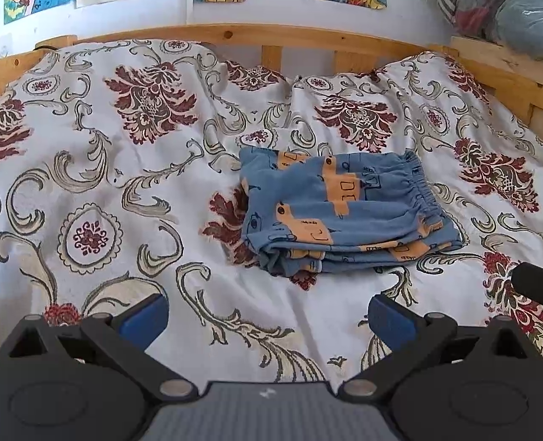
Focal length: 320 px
The wooden bed rail at pixel [222, 32] and the flowered bedspread at pixel [96, 189] are 545 mm apart.
Point [314, 51] and point [206, 138] are 464 mm apart.
Point [399, 330] and point [523, 259] are 283 mm apart.
Point [343, 1] and point [44, 91] are 765 mm apart.
In camera coordinates, the flowered bedspread at pixel [96, 189] has a depth of 305 mm.
